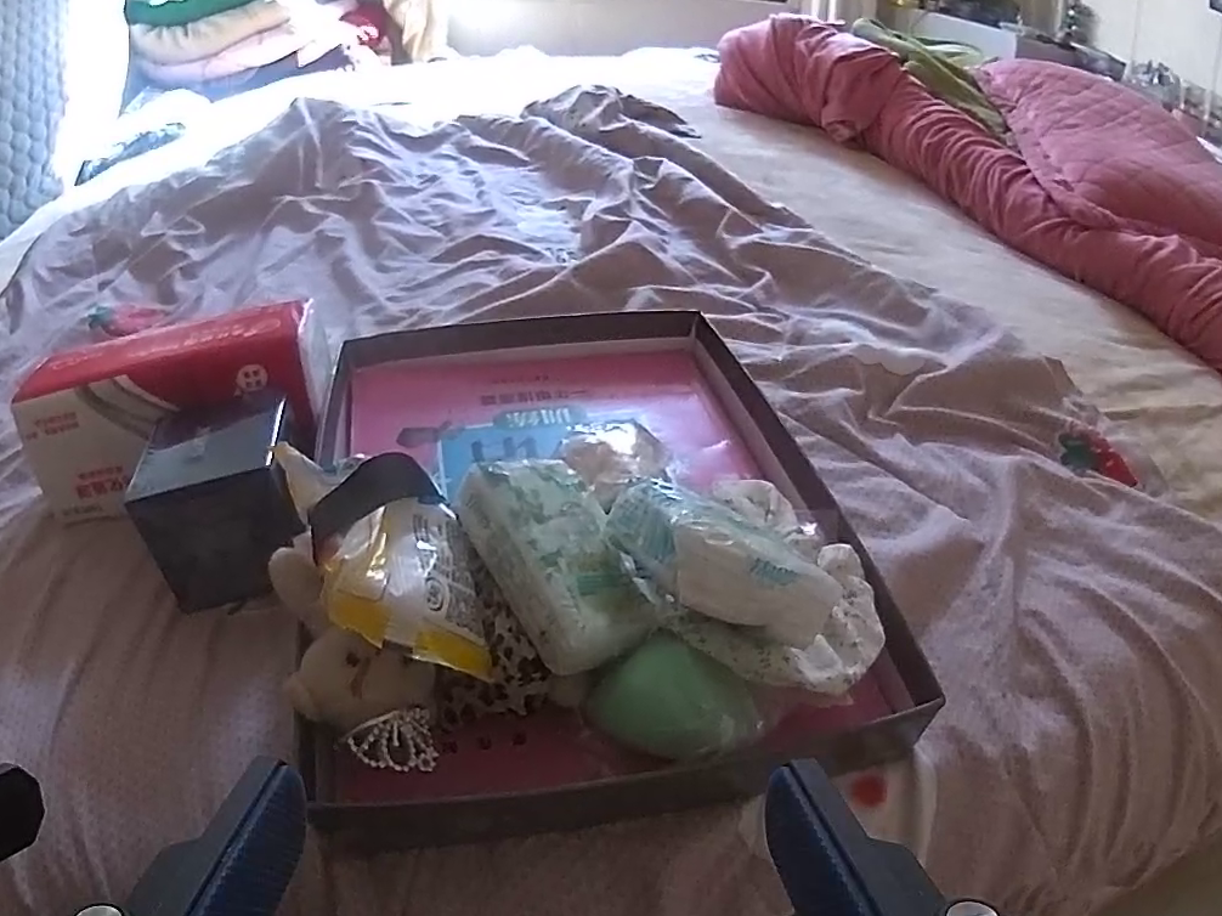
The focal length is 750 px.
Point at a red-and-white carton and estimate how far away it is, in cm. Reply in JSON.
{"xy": [157, 395], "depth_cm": 34.3}
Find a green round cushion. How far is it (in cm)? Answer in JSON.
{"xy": [679, 705], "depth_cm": 23.1}
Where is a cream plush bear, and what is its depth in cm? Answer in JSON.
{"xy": [345, 674], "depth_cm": 23.7}
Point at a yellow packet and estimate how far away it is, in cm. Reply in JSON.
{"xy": [412, 589], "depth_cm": 22.5}
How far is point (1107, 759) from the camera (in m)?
0.261
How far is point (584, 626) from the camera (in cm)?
23.6
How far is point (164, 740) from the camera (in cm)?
27.7
